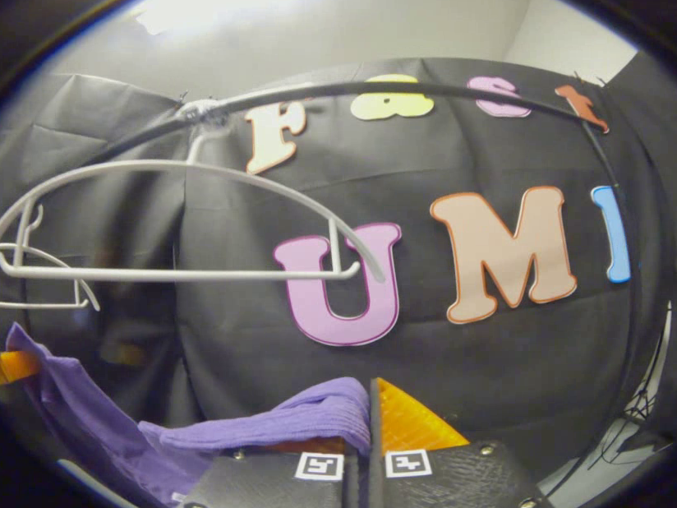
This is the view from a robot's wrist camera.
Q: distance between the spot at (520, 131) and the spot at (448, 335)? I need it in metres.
0.652 m.

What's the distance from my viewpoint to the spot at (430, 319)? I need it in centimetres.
50.3 cm.

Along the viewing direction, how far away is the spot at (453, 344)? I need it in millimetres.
479 mm.

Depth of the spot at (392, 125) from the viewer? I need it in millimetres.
618 mm.

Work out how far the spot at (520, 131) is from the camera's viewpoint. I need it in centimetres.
52.8 cm.

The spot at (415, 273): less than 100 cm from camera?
Yep.

